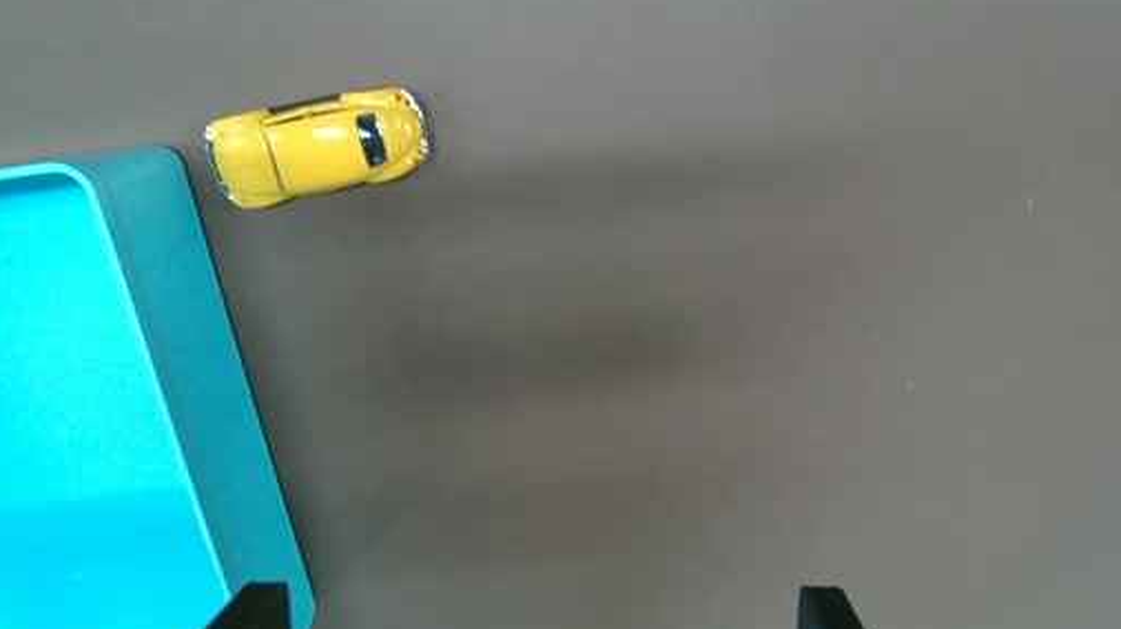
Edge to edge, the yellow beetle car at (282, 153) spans 4.5 centimeters.
